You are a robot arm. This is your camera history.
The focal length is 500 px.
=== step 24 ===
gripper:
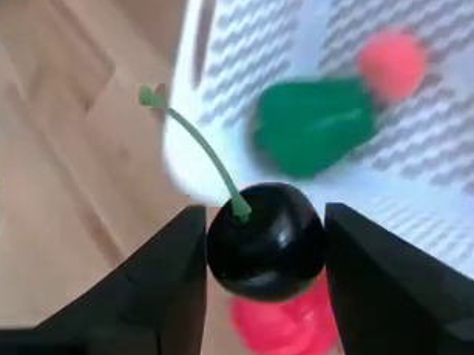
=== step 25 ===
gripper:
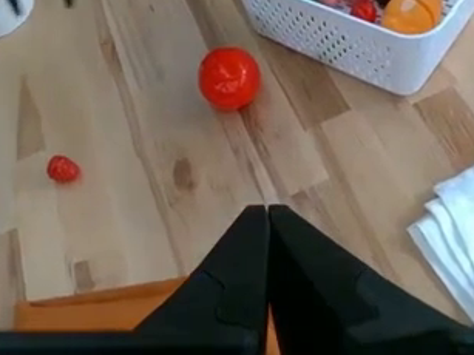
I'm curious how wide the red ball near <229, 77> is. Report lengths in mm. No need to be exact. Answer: 53 millimeters
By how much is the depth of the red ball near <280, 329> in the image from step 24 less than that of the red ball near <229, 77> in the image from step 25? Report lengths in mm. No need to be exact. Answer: 194 millimeters
